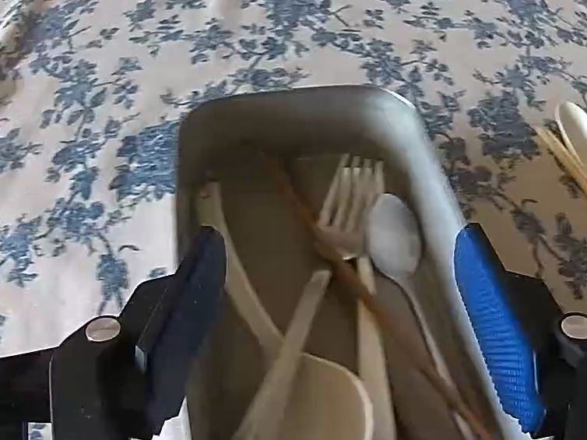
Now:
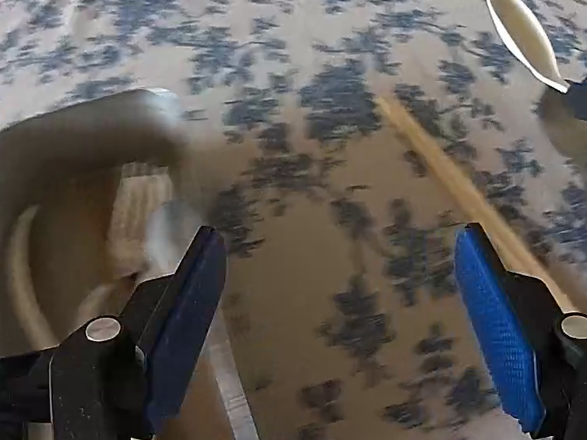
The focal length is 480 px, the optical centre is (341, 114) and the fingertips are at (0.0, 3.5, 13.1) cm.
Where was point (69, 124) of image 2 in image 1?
[284, 109]
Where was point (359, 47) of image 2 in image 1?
[510, 82]
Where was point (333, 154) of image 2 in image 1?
[506, 171]
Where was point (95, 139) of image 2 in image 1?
[310, 126]
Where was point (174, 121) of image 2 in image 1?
[405, 123]
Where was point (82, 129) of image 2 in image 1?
[299, 115]
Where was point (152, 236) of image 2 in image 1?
[376, 224]
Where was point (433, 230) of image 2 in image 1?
out of view
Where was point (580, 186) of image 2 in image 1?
out of view
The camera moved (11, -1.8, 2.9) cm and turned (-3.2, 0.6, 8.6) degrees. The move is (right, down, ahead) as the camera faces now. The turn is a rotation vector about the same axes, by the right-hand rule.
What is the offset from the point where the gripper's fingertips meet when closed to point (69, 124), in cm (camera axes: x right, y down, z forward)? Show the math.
Same point in image 1: (284, 109)
Lens distortion: too large to triangulate
Depth by eye ≈ 22.6 cm
Right of the camera ≈ -14.5 cm
Down from the camera ≈ 0.6 cm
From the fingertips = (right, down, depth) − fingertips = (-14.5, 0.6, 22.6) − (0.0, 3.5, 13.1) = (-14.5, -2.9, 9.5) cm
Between the fingers? no
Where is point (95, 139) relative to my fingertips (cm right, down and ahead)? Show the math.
Same point in image 1: (310, 126)
Lens distortion: too large to triangulate
Depth by eye ≈ 23.5 cm
Right of the camera ≈ -13.3 cm
Down from the camera ≈ 1.4 cm
From the fingertips = (right, down, depth) − fingertips = (-13.3, 1.4, 23.5) − (0.0, 3.5, 13.1) = (-13.3, -2.1, 10.4) cm
Between the fingers? no
